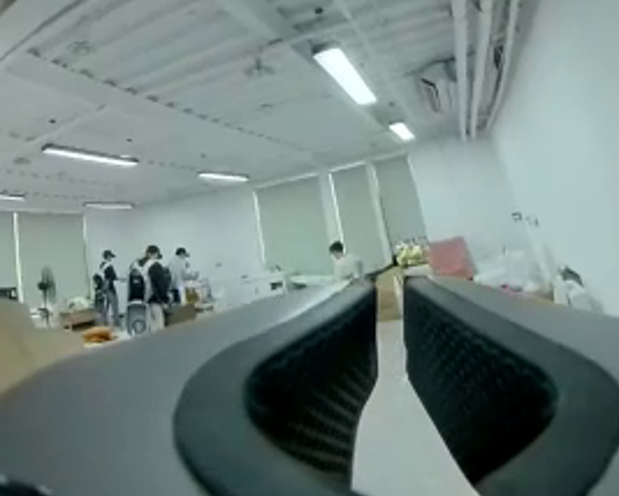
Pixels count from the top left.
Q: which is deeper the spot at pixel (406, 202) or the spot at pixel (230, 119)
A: the spot at pixel (406, 202)
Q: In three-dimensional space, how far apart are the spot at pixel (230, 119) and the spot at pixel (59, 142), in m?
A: about 1.98 m
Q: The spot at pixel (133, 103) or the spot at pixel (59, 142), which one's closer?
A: the spot at pixel (133, 103)
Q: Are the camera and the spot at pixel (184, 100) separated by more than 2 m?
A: yes
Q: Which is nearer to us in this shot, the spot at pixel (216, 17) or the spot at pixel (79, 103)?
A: the spot at pixel (216, 17)
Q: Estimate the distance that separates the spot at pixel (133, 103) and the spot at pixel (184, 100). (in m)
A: about 0.47 m
